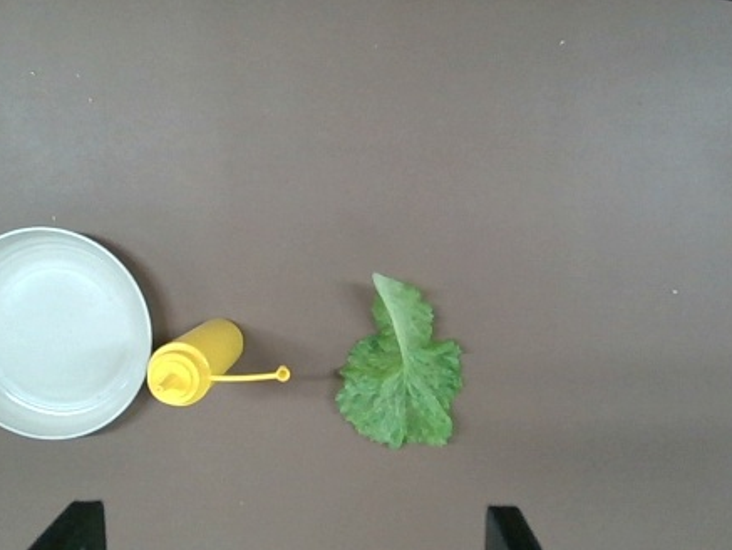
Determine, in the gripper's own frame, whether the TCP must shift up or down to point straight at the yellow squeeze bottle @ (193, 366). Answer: Down
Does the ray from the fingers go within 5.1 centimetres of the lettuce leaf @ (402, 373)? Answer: Nope
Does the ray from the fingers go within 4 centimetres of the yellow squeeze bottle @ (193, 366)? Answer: Nope
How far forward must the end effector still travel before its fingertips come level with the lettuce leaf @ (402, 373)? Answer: 42.3 centimetres
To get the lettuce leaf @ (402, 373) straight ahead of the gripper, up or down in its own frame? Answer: Down
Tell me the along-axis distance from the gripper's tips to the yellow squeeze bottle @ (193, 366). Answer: 30.0 centimetres
